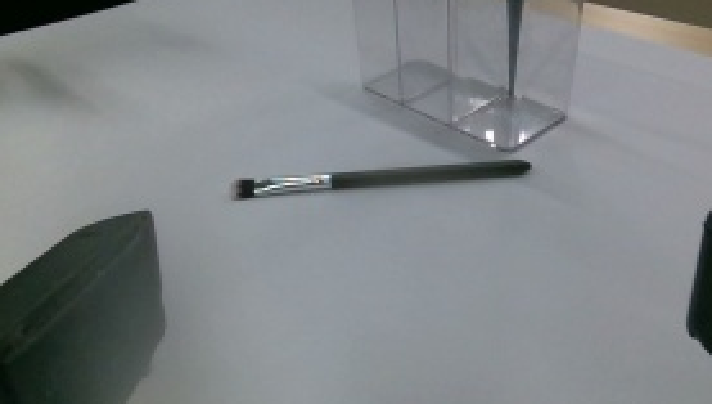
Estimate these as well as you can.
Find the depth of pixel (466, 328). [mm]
208mm from the camera.
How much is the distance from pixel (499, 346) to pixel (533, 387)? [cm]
Approximately 1.9cm.
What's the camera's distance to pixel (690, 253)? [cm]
The depth is 22.5cm.
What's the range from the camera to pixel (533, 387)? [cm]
I'd say 18.5cm.
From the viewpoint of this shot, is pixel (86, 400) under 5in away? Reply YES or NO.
YES
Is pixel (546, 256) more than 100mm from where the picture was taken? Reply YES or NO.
YES
